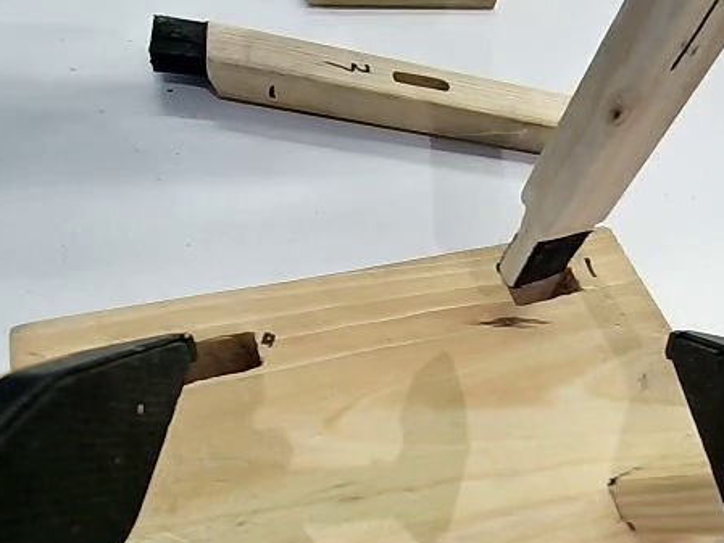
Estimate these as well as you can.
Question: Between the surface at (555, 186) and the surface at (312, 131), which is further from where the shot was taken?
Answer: surface at (312, 131)

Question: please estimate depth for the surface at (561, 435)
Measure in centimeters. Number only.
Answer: 16.7

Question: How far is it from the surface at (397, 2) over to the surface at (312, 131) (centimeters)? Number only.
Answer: 13.9

